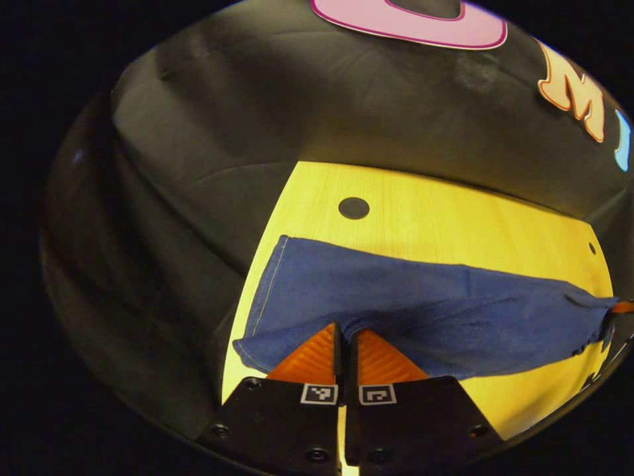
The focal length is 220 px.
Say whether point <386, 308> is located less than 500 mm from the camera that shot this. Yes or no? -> yes
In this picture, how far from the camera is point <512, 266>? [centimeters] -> Roughly 25.8 cm.
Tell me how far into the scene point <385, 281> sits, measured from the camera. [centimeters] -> Roughly 26.7 cm.
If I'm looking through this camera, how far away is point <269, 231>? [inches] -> About 13.5 in from the camera.
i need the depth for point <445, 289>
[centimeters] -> It's 24.7 cm away.
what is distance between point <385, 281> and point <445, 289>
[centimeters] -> They're about 9.0 cm apart.
